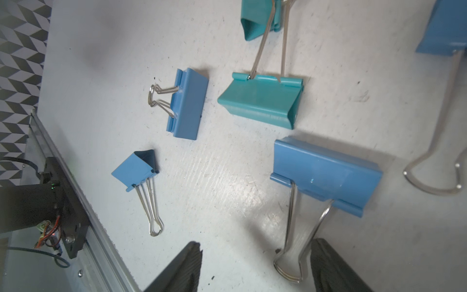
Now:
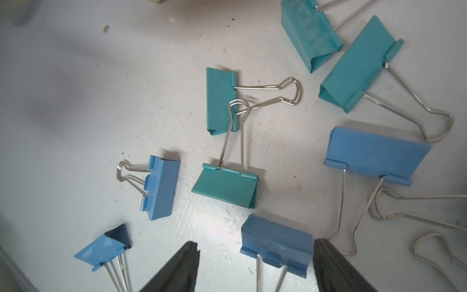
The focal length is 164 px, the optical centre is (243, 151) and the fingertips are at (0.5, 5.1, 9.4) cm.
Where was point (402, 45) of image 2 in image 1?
out of view
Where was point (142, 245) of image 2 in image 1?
[168, 171]
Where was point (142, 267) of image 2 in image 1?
[167, 193]
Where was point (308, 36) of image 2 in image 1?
out of view
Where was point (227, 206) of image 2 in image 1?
[258, 129]
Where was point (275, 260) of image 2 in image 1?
[317, 193]
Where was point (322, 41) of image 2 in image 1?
out of view
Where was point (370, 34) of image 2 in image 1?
out of view
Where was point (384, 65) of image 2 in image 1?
out of view
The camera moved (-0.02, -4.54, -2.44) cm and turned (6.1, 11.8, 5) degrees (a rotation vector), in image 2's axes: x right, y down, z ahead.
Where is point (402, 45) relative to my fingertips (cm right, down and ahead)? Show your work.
Match in image 1: out of view, so can't triangulate
Estimated depth ≈ 10.2 cm
Right of the camera ≈ 10.0 cm
Down from the camera ≈ -6.3 cm
Offset = (right, down, depth) − fingertips = (10.0, -6.3, 10.2) − (0.5, 5.1, 9.4) = (9.5, -11.4, 0.8) cm
Would closing now pinch that exact spot? no
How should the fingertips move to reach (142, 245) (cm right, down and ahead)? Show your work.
Match in image 1: (168, 171)
Lens distortion: small, but non-square pixels can throw off triangulation
Estimated depth ≈ 16.0 cm
Right of the camera ≈ -9.9 cm
Down from the camera ≈ 8.6 cm
Offset = (right, down, depth) − fingertips = (-9.9, 8.6, 16.0) − (0.5, 5.1, 9.4) = (-10.4, 3.5, 6.6) cm
Would closing now pinch that exact spot? no
